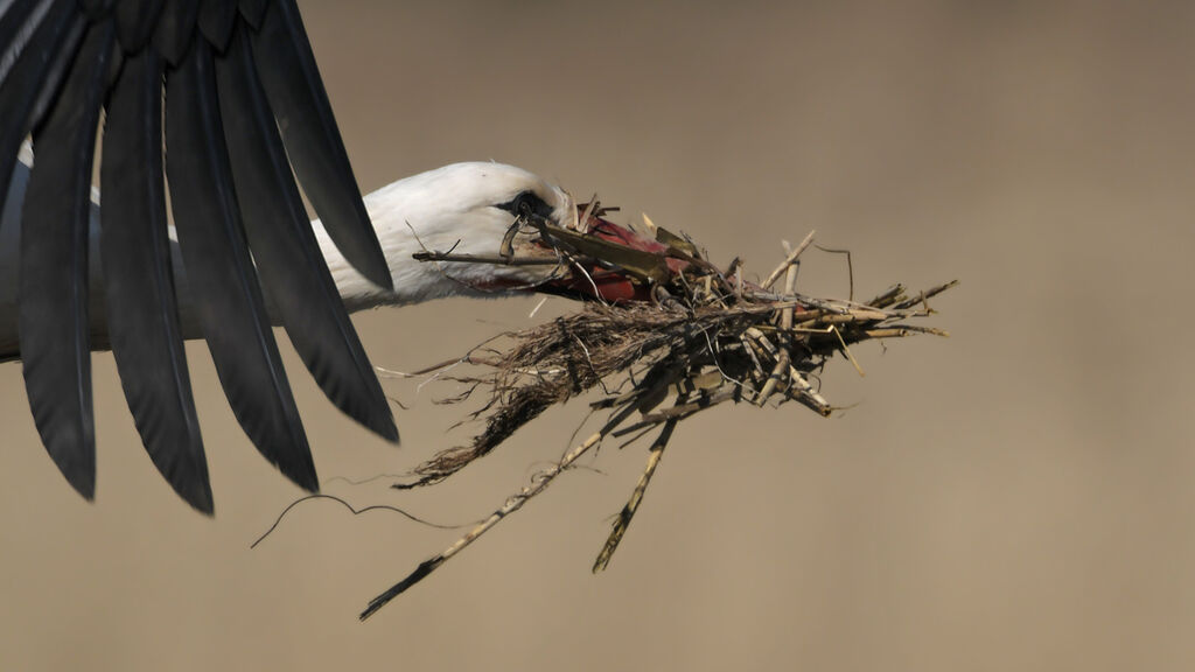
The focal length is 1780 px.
**I'm trying to tell which is farther from the camera, the spot at 152,345 or the spot at 570,380.
A) the spot at 570,380
B) the spot at 152,345**
A)

**Distance from the bundle of twig at 657,361 to the spot at 570,380?
A) 46 mm
B) 130 mm
C) 92 mm
D) 65 mm**
A)

**Depth comparison between the bundle of twig at 657,361 and the spot at 281,285: which is farther?
A) the spot at 281,285
B) the bundle of twig at 657,361**
B)

**Find the distance between the spot at 145,201 and the camera.
A) 454 mm
B) 1193 mm
C) 736 mm**
C)

